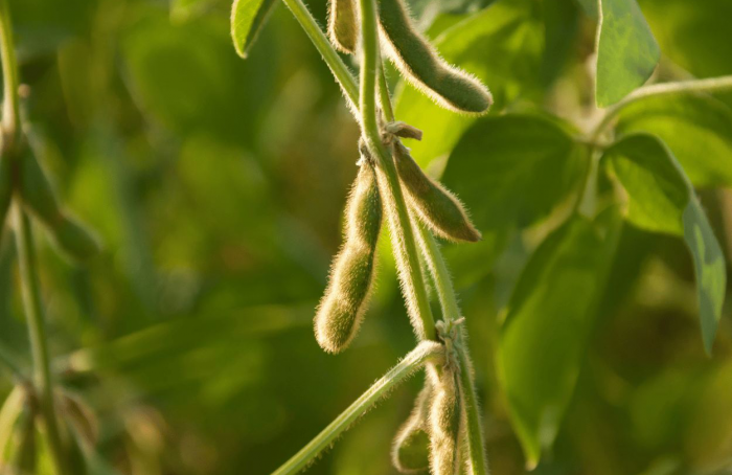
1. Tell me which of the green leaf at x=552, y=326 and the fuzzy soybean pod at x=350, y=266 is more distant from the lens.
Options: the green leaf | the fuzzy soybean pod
the green leaf
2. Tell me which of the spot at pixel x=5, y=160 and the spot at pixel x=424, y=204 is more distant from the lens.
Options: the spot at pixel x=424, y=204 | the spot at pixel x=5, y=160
the spot at pixel x=5, y=160
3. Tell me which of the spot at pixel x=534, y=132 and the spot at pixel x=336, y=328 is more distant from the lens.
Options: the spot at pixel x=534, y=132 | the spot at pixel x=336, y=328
the spot at pixel x=534, y=132
